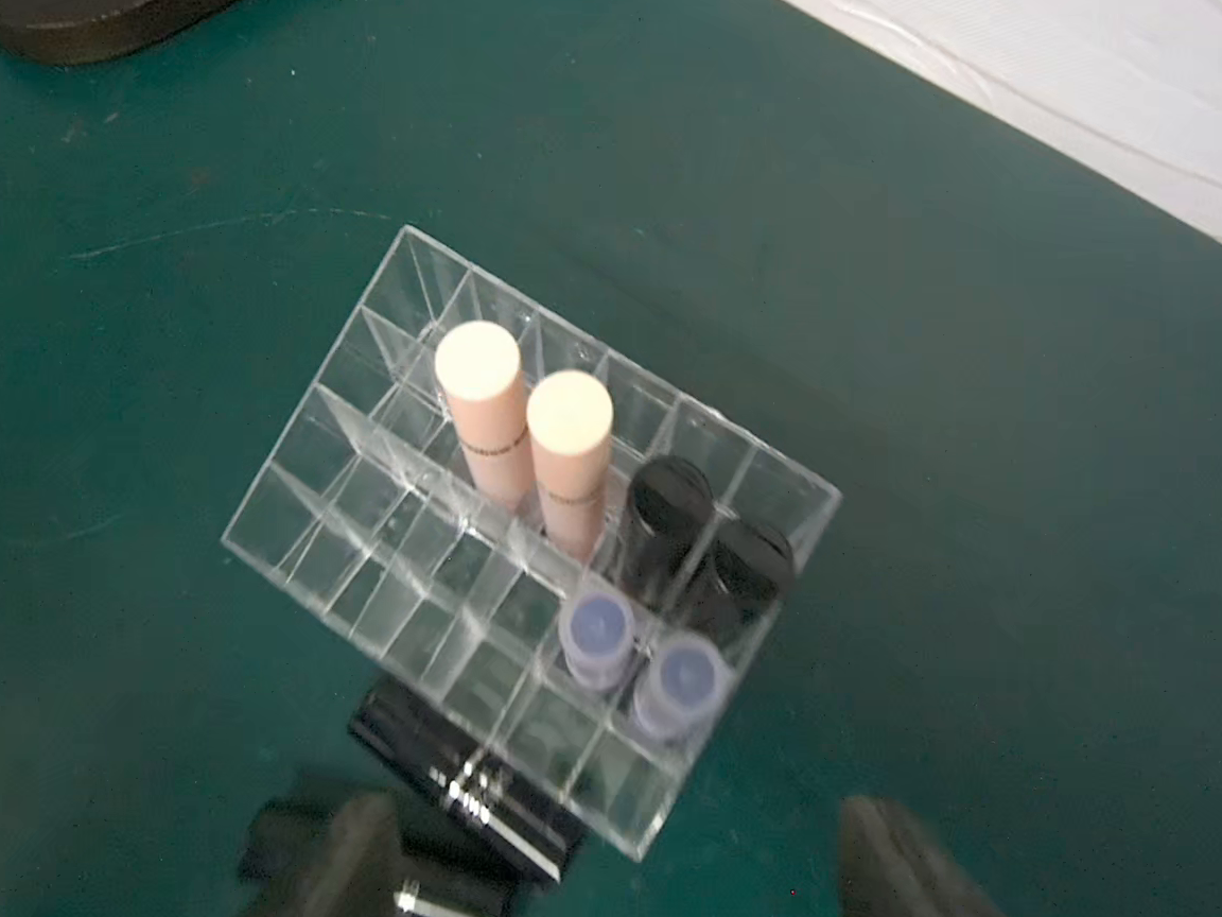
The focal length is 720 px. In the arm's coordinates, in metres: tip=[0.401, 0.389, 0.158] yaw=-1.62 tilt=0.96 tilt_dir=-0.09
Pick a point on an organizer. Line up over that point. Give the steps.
Organizer: at (437, 576)
Where the gripper would land: (577, 842)
Error right in the image ≈ -0.051 m
Error up in the image ≈ 0.077 m
Image right, in the arm's axes = (cos(yaw), sin(yaw)) = (cos(-1.62), sin(-1.62)) = (-0.049, -0.999)
Image up, in the arm's axes = (-sin(yaw), cos(yaw)) = (0.999, -0.049)
Move = error right × image right + error up × image up = -0.051 × (-0.049, -0.999) + 0.077 × (0.999, -0.049) = (0.079, 0.047) m
Target = tip + move = (0.401, 0.389) + (0.079, 0.047) = (0.480, 0.436) m
Distance to move = √(0.079² + 0.047²) = 0.092 m
Lined up to begin with (within 0.02 m)? 0.092 ≥ 0.02, so no
